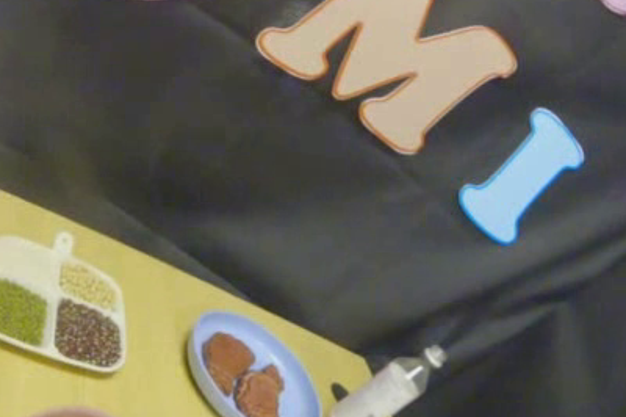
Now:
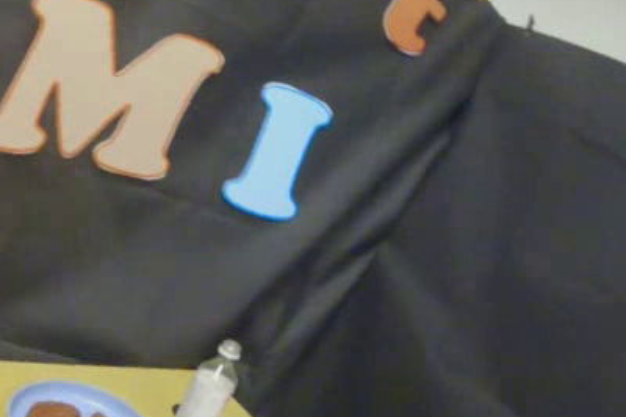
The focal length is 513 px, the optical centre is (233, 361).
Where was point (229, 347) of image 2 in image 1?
[435, 353]
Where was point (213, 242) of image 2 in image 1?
[428, 237]
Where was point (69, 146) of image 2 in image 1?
[343, 89]
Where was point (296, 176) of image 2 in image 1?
[528, 206]
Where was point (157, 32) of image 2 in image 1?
[468, 16]
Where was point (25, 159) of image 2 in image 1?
[296, 84]
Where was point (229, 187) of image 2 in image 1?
[466, 190]
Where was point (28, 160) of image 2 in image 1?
[298, 87]
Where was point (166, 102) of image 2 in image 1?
[448, 86]
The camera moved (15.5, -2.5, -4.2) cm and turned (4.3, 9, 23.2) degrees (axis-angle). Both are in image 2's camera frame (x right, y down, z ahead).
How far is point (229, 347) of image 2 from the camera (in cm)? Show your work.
Match in image 1: (435, 353)
Lens distortion: too large to triangulate
Depth: about 80.8 cm
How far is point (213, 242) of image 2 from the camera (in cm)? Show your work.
Match in image 1: (428, 237)
Lens distortion: too large to triangulate
Depth: about 109.0 cm
